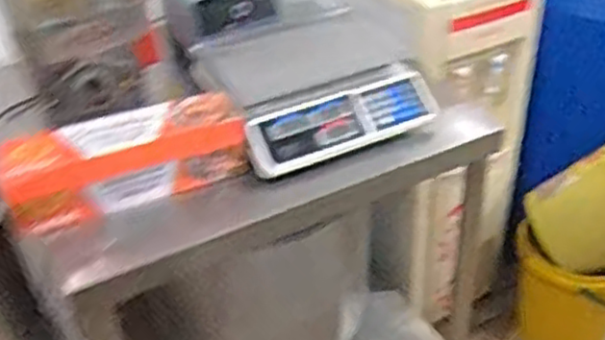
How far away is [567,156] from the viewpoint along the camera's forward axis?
1.719 meters

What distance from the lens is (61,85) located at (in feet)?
3.770

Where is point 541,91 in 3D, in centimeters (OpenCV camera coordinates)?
(58.6, -19.2, 171.5)

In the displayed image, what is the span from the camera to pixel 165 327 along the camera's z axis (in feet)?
4.895

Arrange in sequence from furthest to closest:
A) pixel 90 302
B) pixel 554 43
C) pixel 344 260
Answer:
pixel 554 43 > pixel 344 260 > pixel 90 302

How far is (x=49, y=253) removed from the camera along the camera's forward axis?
108.2cm

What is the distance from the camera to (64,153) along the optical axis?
3.424ft

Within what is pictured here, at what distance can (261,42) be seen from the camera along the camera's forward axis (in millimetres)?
1351

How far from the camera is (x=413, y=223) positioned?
1.673m

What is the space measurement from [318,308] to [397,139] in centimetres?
48.9

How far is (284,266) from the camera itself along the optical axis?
1465 mm

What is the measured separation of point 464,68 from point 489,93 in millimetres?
109

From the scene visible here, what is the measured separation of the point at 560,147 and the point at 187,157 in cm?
102.4

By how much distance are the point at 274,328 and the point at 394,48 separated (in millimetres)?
642

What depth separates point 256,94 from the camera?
132.2cm

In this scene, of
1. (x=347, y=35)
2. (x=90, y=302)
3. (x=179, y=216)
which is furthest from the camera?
(x=347, y=35)

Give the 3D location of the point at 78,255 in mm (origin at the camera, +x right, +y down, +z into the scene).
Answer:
(-340, 130, 1091)

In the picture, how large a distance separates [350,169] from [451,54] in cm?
38.7

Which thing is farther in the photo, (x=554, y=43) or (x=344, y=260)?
(x=554, y=43)

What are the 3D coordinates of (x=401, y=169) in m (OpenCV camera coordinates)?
(0.168, -0.001, 1.194)

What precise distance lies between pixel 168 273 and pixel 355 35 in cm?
57.1

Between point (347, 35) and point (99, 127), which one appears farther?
point (347, 35)

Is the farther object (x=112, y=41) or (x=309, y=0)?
(x=309, y=0)
